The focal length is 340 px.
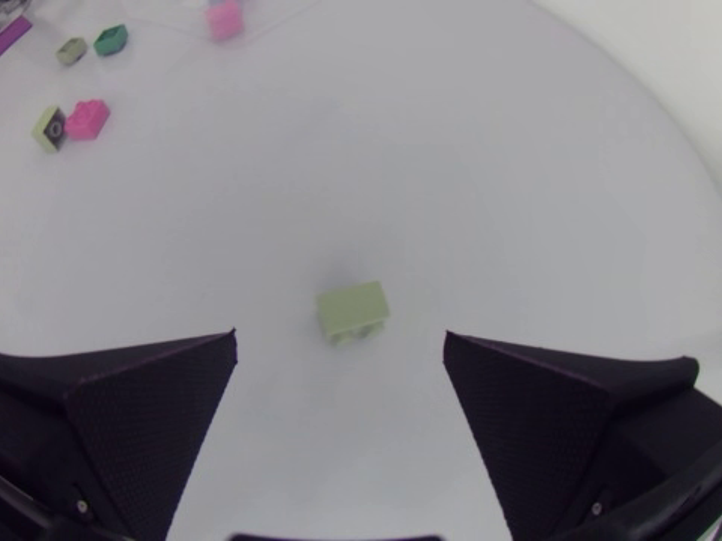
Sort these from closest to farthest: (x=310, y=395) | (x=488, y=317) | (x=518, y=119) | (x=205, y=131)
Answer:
1. (x=310, y=395)
2. (x=488, y=317)
3. (x=205, y=131)
4. (x=518, y=119)

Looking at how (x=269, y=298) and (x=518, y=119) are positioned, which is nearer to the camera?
(x=269, y=298)

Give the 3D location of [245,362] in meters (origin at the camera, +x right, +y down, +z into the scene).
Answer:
(-0.062, 0.051, 0.176)

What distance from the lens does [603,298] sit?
21.4 centimetres

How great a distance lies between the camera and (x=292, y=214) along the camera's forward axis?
20.6 centimetres

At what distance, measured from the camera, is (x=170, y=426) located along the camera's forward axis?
2.47 inches

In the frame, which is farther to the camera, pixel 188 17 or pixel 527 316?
pixel 188 17

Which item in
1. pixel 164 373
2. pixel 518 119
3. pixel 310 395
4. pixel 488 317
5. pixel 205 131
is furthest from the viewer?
pixel 518 119

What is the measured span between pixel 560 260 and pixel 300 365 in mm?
191

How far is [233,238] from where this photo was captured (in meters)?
0.197

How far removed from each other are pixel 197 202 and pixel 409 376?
0.556 ft

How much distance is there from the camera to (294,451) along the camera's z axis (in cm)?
16.4

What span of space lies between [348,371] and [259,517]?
0.332 feet

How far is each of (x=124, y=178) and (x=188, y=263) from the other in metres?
0.095

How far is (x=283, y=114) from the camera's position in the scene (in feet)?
0.758

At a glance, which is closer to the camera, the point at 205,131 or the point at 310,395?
the point at 310,395

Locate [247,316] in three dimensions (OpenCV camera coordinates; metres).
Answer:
(-0.063, 0.026, 0.184)

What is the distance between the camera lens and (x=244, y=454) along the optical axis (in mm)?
159

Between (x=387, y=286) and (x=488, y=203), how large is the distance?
96 millimetres

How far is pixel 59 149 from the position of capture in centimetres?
20.3

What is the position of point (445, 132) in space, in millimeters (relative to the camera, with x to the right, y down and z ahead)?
(66, -105, 242)

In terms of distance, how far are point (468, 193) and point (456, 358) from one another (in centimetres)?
16.1

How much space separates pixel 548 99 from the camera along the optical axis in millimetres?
278
